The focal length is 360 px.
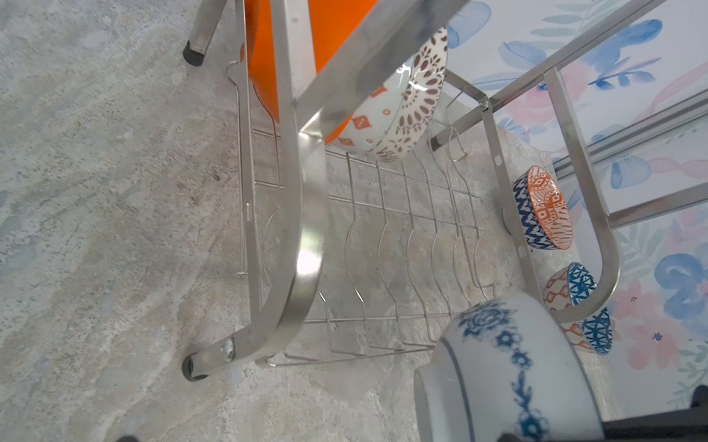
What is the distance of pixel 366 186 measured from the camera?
1.258 ft

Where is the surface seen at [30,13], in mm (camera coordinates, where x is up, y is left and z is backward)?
(125, 209, -222)

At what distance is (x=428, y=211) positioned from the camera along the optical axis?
440 mm

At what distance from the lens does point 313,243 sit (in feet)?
0.411

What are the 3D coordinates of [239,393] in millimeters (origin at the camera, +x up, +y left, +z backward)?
(-108, 77, -227)

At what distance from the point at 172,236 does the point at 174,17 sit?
0.588 ft

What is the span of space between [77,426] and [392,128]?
245mm

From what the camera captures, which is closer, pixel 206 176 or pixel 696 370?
pixel 206 176

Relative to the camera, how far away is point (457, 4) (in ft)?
0.310

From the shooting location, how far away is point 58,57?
22.4 cm

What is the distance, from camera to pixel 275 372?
24.8 cm

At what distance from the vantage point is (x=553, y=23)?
1.708 ft

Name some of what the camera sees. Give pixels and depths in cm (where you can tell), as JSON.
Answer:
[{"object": "orange-red-white patterned bowl", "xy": [545, 207]}, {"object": "dark-blue triangle-patterned bowl", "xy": [600, 332], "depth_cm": 53.2}, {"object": "orange bowl", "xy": [330, 1], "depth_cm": 20.1}]

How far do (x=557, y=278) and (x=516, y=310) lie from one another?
1.255ft

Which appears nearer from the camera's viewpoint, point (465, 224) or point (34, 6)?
point (34, 6)

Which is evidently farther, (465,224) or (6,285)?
(465,224)

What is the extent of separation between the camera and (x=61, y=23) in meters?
0.232

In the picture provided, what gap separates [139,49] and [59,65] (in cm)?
5.7
